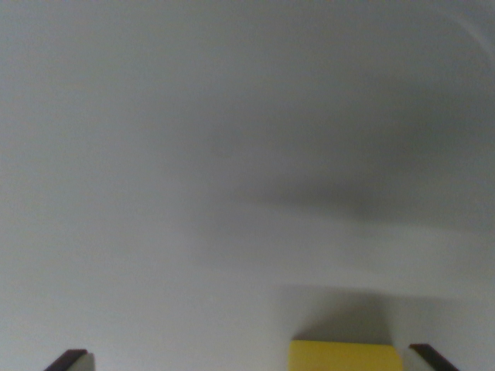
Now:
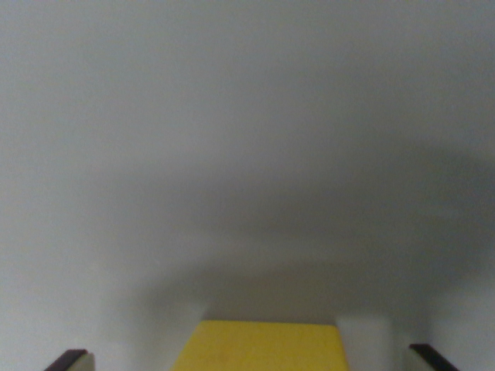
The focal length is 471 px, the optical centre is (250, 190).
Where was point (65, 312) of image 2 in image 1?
[195, 336]
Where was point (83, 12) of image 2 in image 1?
[215, 122]
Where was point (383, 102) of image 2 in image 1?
[430, 189]
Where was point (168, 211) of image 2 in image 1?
[272, 264]
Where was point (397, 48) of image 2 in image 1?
[441, 151]
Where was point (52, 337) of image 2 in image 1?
[186, 354]
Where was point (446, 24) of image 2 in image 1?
[476, 136]
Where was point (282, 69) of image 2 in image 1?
[357, 165]
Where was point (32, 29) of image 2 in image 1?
[177, 133]
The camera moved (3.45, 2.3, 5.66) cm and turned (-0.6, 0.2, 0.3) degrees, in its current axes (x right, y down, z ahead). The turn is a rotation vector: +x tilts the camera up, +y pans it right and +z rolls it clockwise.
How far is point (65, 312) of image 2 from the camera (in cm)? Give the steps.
Same point in image 1: (195, 336)
Lens distortion: small
Without the rotation = (195, 336) rotated by (0.6, -0.2, -0.3) degrees = (194, 331)
Parallax in x = 194 − 65 = 129 px
Pixels from centre = 194 − 250 = -56 px
Depth = (focal length × move right − pixels from centre × move ahead) ÷ parallax = (471 × 3.45 − (-56) × 5.66) ÷ 129 = (1624.95 − (-316.96)) ÷ 129 = 1941.91 ÷ 129 = 15.1 cm
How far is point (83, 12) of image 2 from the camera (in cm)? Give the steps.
Same point in image 1: (215, 122)
Lens distortion: small
Without the rotation = (215, 122) rotated by (0.6, -0.2, -0.3) degrees = (213, 117)
Parallax in x = 213 − 83 = 130 px
Pixels from centre = 213 − 250 = -37 px
Depth = (focal length × move right − pixels from centre × move ahead) ÷ parallax = (471 × 3.45 − (-37) × 5.66) ÷ 130 = (1624.95 − (-209.42)) ÷ 130 = 1834.37 ÷ 130 = 14.1 cm
